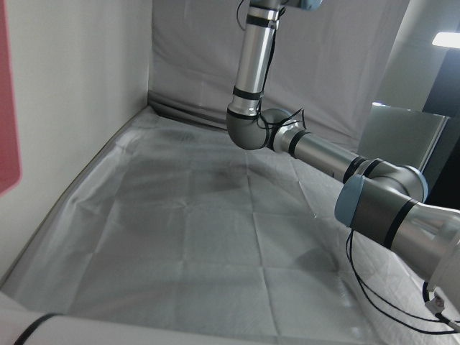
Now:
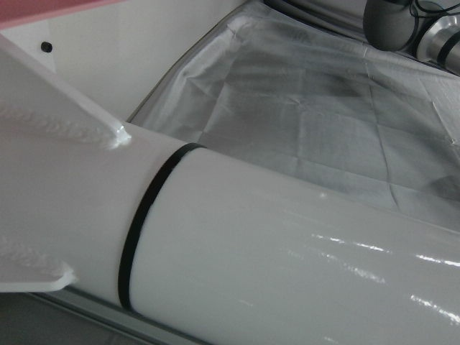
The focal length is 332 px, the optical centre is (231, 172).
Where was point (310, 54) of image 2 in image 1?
[196, 154]
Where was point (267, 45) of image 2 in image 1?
[156, 152]
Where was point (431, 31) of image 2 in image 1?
[281, 132]
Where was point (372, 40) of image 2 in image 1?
[238, 144]
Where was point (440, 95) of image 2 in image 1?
[305, 173]
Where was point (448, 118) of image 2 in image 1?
[311, 195]
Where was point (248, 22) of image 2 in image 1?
[137, 135]
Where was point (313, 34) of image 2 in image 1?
[199, 134]
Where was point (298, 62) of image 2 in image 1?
[185, 164]
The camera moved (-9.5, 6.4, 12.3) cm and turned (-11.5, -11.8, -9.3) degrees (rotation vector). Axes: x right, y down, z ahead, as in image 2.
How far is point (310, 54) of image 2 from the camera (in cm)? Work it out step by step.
In image 1: (196, 154)
Lens distortion: small
Without the rotation = (196, 154) rotated by (11.5, 11.8, 9.3) degrees = (274, 86)
Shift in x = 274 - 310 = -36 px
Pixels from centre = 274 - 231 = 43 px
Depth = (focal length × move right - pixels from centre × move ahead) / shift = (332 × (-9.5) - 43 × 12.3) / (-36) = (-3154 - 528.9) / (-36) = -3682.9 / (-36) = 102.3 cm
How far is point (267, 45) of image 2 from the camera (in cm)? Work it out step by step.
In image 1: (156, 152)
Lens distortion: small
Without the rotation = (156, 152) rotated by (11.5, 11.8, 9.3) degrees = (234, 78)
Shift in x = 234 - 267 = -33 px
Pixels from centre = 234 - 231 = 3 px
Depth = (focal length × move right - pixels from centre × move ahead) / shift = (332 × (-9.5) - 3 × 12.3) / (-33) = (-3154 - 36.9) / (-33) = -3190.9 / (-33) = 96.7 cm
